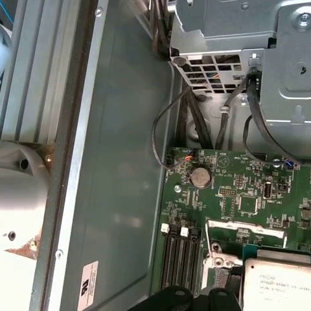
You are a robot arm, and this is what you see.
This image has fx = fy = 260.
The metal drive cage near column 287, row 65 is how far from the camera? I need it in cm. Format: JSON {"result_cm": 16.7}
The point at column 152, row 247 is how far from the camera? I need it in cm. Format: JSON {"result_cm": 25.8}
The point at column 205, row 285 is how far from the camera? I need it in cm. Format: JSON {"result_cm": 24.3}
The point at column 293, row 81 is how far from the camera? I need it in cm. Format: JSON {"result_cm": 16.5}
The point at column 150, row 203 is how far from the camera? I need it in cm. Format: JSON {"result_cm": 24.8}
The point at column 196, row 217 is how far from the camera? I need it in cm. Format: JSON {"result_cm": 25.4}
